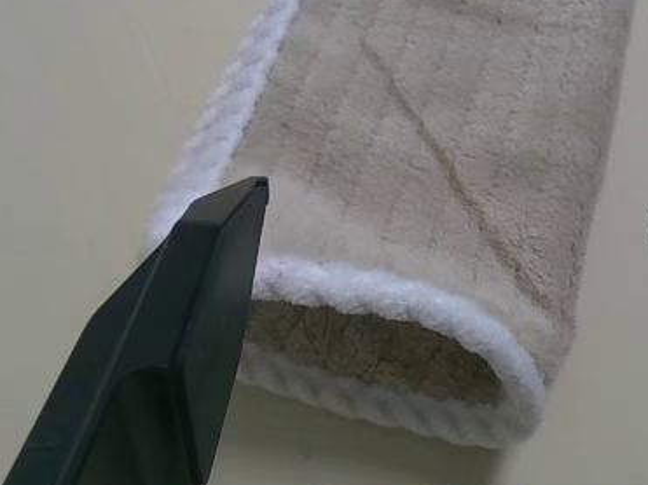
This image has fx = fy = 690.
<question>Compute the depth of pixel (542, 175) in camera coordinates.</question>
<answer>19.0 centimeters</answer>
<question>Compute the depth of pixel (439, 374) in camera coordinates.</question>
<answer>16.7 centimeters</answer>
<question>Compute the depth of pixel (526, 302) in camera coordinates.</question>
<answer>16.9 centimeters</answer>
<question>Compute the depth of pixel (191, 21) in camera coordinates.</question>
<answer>24.3 centimeters</answer>
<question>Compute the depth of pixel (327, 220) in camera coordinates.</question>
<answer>18.8 centimeters</answer>
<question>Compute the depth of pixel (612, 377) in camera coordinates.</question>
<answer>18.4 centimeters</answer>
